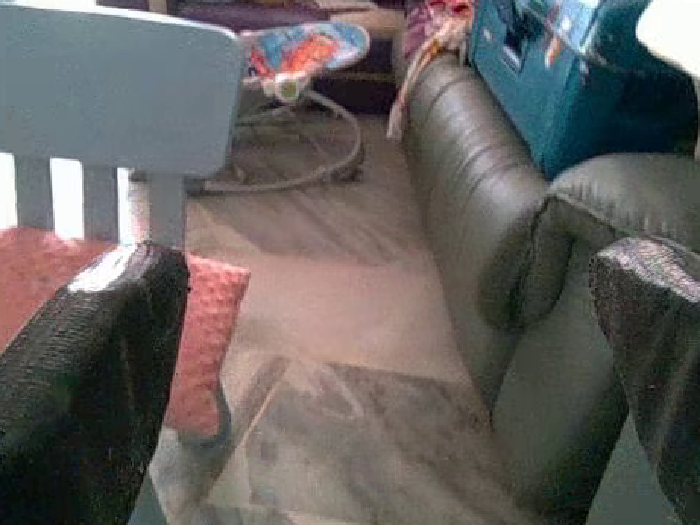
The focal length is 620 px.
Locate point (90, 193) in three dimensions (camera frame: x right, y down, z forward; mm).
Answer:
(-335, -90, 788)

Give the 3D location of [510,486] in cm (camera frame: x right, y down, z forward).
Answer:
(24.5, 34.0, 97.0)

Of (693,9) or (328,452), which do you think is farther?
(328,452)

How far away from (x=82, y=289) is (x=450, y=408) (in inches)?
41.96

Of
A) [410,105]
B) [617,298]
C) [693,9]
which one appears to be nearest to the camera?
[617,298]

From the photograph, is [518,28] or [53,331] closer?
[53,331]

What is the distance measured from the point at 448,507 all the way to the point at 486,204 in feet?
1.489

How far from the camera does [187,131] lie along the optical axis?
0.738 m

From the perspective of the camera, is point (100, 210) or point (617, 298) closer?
point (617, 298)

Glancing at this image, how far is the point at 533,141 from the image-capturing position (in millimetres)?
894

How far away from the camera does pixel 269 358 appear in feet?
3.795

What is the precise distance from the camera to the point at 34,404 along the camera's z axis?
0.201 feet

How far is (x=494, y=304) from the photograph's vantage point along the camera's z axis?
33.83 inches

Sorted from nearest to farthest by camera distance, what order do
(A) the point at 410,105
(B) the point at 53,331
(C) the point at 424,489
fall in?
(B) the point at 53,331 < (C) the point at 424,489 < (A) the point at 410,105

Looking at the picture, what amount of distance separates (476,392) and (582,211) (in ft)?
1.749

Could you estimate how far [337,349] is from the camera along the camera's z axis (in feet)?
3.901

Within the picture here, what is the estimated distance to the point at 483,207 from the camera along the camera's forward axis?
0.899 meters

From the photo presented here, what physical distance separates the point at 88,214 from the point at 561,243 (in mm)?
593

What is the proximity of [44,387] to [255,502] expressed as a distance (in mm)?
932

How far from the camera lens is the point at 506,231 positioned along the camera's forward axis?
0.813 metres

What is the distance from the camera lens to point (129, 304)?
78mm

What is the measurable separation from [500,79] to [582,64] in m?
0.338

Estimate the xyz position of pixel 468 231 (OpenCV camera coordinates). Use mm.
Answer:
(179, -49, 939)
